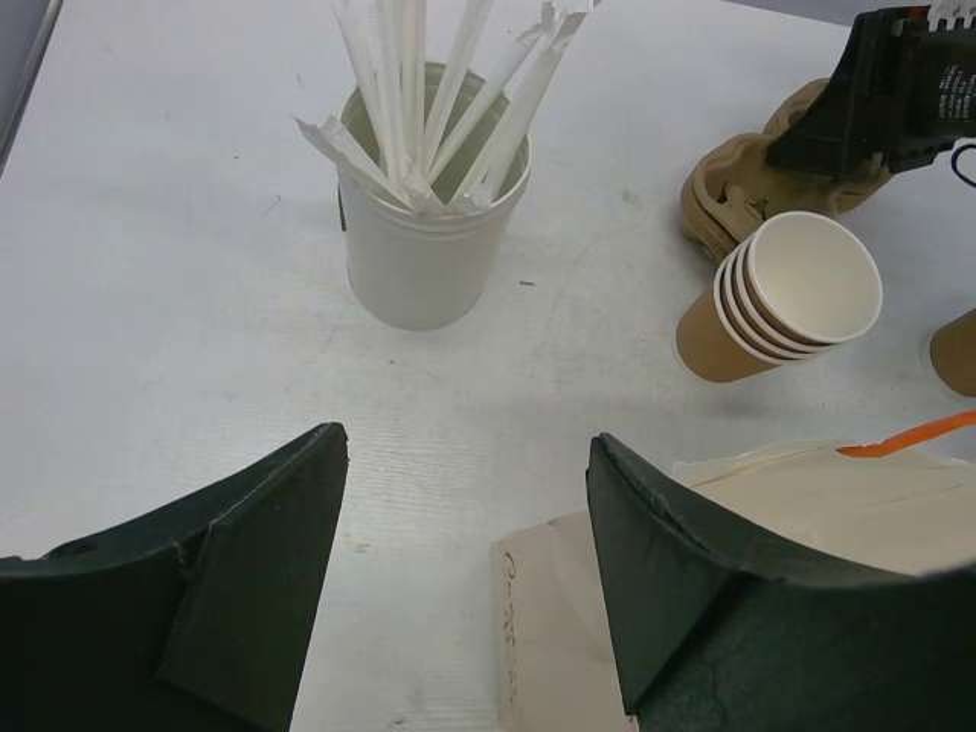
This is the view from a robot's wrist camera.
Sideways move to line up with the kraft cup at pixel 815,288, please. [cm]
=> right 21.2
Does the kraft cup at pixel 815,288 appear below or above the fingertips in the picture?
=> above
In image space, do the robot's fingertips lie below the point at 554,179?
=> yes
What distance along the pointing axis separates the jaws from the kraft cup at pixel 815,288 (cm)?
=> 20.2
